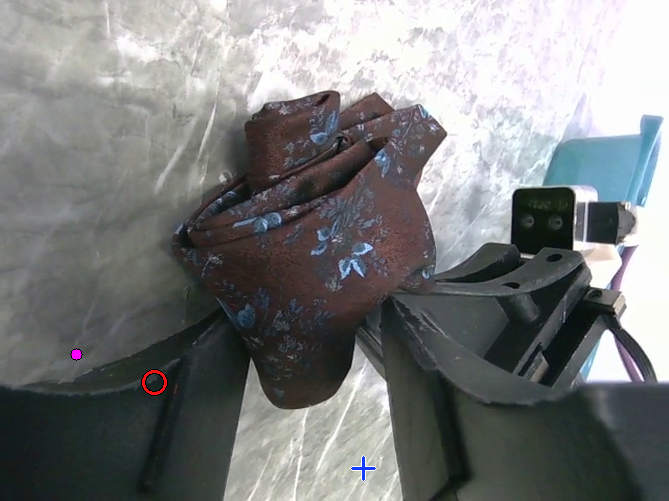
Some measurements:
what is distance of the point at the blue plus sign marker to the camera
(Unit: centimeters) 27.3
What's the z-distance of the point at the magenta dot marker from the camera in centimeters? 11.0
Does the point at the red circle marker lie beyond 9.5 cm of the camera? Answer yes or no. No.
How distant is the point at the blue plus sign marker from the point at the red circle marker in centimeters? 24.2
